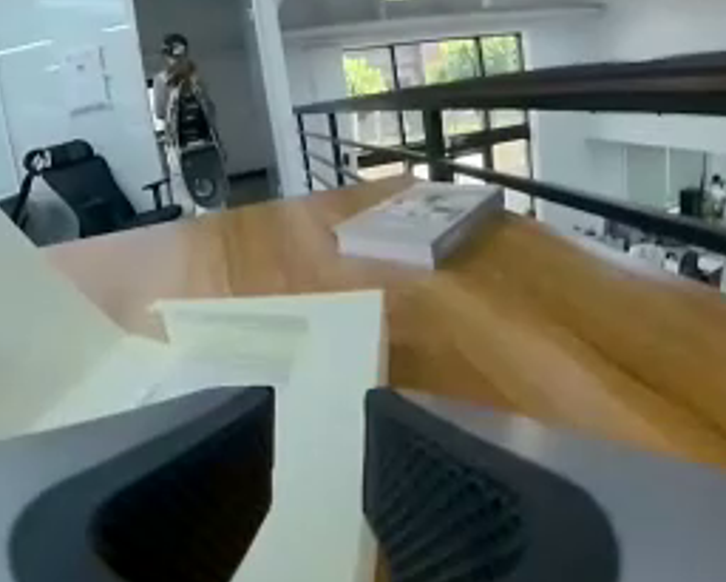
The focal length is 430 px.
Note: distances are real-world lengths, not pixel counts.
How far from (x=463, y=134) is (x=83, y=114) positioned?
6169 mm

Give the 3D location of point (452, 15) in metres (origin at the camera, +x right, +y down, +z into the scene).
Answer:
(1.431, -3.968, 5.368)

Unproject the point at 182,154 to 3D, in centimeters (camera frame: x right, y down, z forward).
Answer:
(-119.0, -86.4, 253.4)

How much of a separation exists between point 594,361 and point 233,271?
0.486 metres

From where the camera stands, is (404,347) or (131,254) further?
(131,254)

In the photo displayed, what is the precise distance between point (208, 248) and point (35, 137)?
2.767 m

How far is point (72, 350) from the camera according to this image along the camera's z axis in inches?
15.73

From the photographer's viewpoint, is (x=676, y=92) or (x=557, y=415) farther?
(x=676, y=92)

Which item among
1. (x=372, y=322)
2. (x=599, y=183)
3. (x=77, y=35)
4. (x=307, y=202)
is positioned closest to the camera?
(x=372, y=322)

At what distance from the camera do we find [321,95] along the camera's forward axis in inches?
227.71

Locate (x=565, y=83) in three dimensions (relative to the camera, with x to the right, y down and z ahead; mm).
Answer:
(351, -329, 628)

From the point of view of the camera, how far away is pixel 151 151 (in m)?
2.666

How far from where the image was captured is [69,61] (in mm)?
2236

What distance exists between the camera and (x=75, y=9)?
82.95 inches

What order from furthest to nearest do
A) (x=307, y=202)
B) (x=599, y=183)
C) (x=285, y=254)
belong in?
(x=599, y=183)
(x=307, y=202)
(x=285, y=254)

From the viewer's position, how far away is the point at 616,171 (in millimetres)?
7647

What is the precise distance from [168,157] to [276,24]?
1246 millimetres

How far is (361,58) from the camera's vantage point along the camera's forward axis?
576.5cm

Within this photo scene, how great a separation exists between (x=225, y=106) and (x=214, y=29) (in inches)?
40.68

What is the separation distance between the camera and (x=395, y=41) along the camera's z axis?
576.5 centimetres

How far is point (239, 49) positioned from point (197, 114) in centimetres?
298.5

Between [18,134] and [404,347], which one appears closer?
[404,347]

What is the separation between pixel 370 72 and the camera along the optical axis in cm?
589.5
